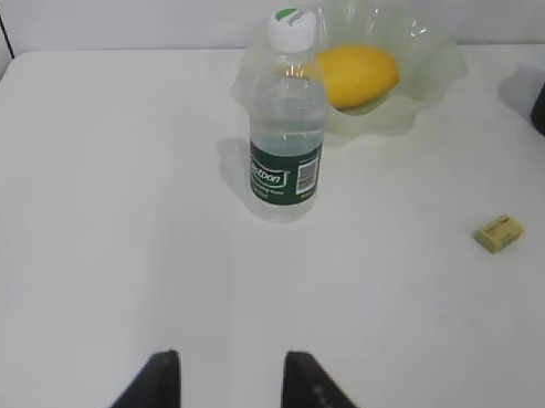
Suppose the picture is reflected across a vertical line. Would the yellow eraser near [503, 231] then sit to the right or left of the bottle near [287, 107]?
left

To separate the bottle near [287, 107] from the yellow eraser near [503, 231] by inserting the gripper between them, on which side of the bottle near [287, 107] does it enter in the image, left or right?
right

